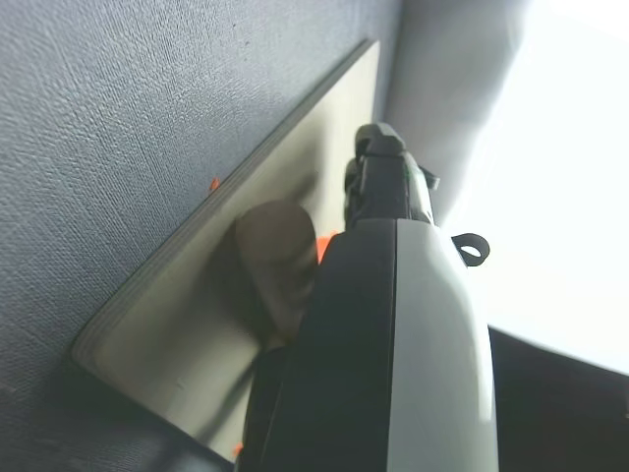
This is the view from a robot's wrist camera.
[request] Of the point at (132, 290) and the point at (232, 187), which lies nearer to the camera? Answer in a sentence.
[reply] The nearer one is the point at (132, 290).
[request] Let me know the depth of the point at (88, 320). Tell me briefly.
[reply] About 7.7 cm.
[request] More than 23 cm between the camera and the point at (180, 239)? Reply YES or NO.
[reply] NO
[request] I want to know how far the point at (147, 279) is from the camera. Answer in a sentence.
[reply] It's about 8.7 cm away.
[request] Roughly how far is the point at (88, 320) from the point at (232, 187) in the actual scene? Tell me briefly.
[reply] About 5.6 cm.
